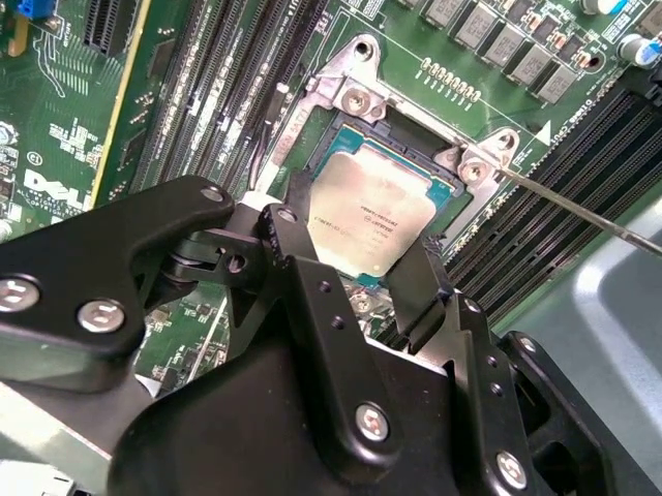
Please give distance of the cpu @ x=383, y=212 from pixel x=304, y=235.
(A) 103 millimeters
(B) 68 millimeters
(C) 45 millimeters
C
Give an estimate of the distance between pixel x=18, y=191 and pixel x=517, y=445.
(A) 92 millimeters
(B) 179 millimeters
B
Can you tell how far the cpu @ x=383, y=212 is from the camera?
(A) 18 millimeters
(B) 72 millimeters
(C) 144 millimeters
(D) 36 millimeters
C
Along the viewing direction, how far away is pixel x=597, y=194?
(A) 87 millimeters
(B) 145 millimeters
B
